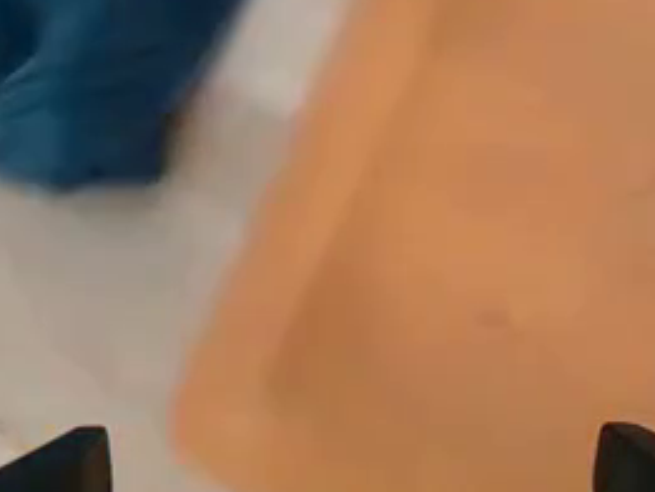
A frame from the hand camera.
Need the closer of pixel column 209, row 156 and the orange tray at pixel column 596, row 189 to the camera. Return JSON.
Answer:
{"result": "orange tray at pixel column 596, row 189"}
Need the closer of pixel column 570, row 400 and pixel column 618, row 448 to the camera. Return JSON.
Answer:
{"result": "pixel column 618, row 448"}
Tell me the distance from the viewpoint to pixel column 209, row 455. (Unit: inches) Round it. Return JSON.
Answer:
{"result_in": 14}
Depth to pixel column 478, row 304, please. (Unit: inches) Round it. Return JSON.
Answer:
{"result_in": 12}
